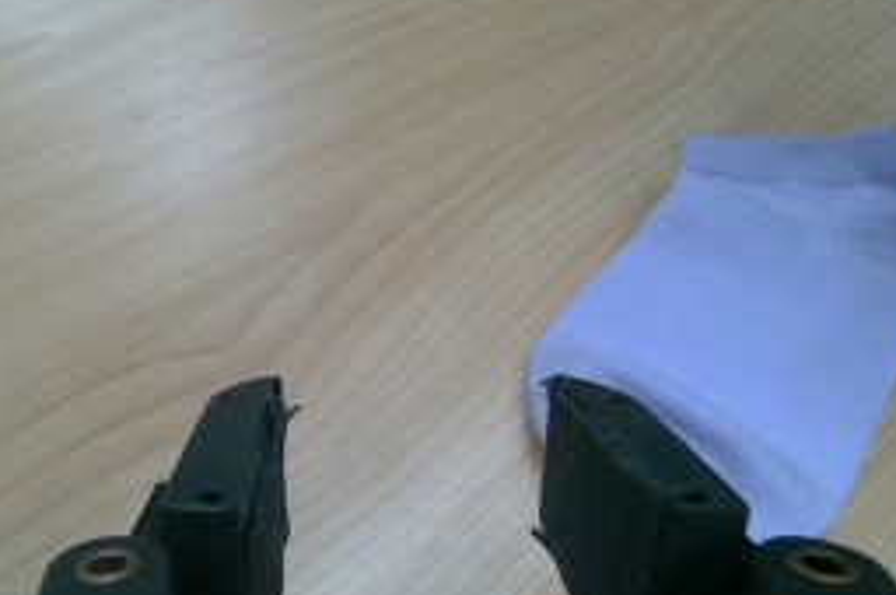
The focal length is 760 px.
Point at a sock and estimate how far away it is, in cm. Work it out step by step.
Pixel: (764, 302)
Edges: (642, 228), (890, 393)
Size in pixels = √((890 - 642)² + (393 - 228)²) = 298 px
Physical size ≈ 7.9 cm
Distance from the camera = focal length · physical size / size in pixels = 760 · 7.9 / 298 = 20.1 cm
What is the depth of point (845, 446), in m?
0.190
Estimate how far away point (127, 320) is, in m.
0.207
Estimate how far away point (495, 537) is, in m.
0.176
